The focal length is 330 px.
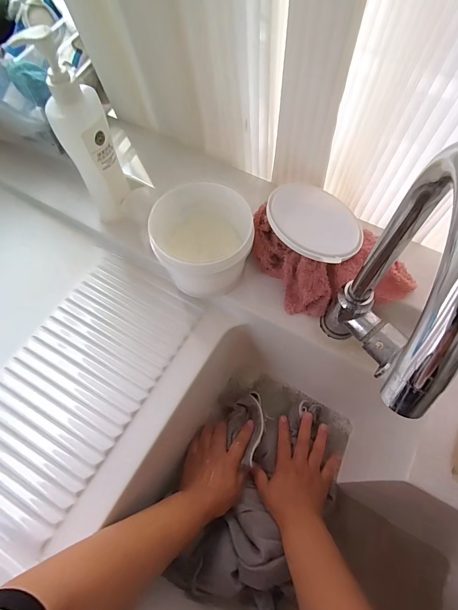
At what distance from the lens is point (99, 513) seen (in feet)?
1.190

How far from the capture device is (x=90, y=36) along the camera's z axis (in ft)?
1.472

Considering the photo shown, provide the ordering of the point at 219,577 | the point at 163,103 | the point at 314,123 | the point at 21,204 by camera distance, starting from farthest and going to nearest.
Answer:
the point at 21,204
the point at 163,103
the point at 219,577
the point at 314,123

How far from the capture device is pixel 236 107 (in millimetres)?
428

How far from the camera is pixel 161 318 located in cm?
48.2

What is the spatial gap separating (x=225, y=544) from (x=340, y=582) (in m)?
0.177

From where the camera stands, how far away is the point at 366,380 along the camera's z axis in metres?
0.499

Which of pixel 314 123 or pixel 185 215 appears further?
pixel 185 215

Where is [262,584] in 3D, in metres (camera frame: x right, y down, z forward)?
(0.045, 0.380, 0.429)

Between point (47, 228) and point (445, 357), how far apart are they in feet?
2.940

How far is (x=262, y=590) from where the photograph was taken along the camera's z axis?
436 mm

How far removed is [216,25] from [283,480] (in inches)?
22.33

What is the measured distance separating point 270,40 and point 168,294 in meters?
0.319

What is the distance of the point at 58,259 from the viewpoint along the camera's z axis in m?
0.862

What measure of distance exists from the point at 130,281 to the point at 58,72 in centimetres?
25.5

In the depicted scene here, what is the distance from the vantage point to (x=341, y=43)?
299 mm

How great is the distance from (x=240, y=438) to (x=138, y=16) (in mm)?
570

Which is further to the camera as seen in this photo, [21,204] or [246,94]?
[21,204]

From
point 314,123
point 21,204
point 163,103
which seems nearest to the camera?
point 314,123

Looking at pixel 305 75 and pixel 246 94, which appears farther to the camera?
pixel 246 94

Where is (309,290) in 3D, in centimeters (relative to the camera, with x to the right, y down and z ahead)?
(10.4, -1.8, 42.4)

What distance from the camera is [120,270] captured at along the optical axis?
509 millimetres

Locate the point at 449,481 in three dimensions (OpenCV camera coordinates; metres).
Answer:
(0.226, 0.181, 0.322)
